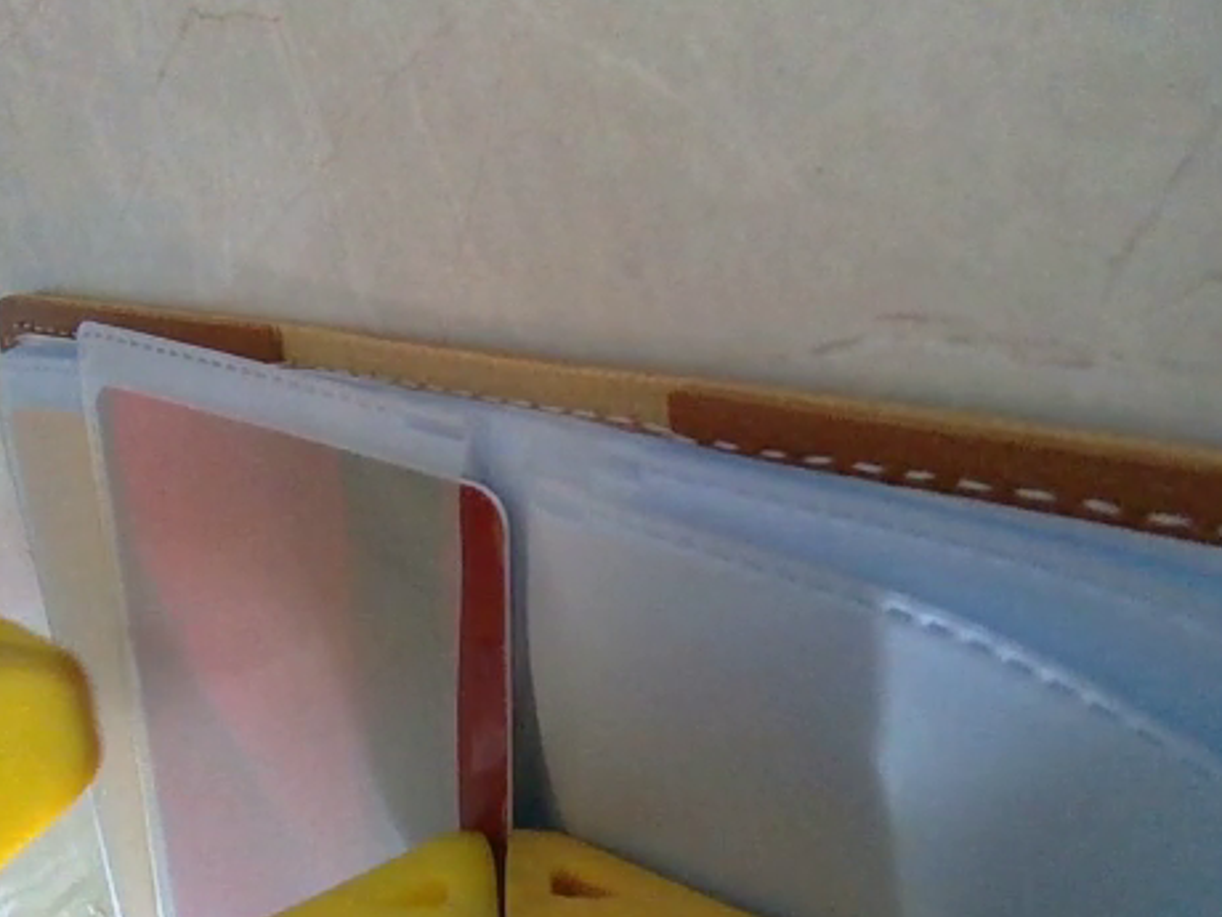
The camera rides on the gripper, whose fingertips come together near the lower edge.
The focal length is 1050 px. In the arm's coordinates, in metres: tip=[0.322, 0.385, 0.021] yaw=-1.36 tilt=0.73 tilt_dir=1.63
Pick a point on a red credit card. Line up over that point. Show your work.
Red credit card: at (484, 657)
Going straight down, the gripper lands at: (512, 885)
Offset right in the picture: about -0.001 m
Offset up in the picture: about 0.024 m
Picture right, in the arm's axes = (cos(yaw), sin(yaw)) = (cos(-1.36), sin(-1.36)) = (0.209, -0.978)
Picture up, in the arm's axes = (-sin(yaw), cos(yaw)) = (0.978, 0.209)
Move = offset right * picture right + offset up * picture up = -0.001 * (0.209, -0.978) + 0.024 * (0.978, 0.209) = (0.023, 0.006) m
Goal = tip + move = (0.322, 0.385) + (0.023, 0.006) = (0.345, 0.391) m
Distance to move = sqrt(0.023^2 + 0.006^2) = 0.024 m
Lined up to begin with (within 0.02 m)? 0.024 >= 0.02, so no
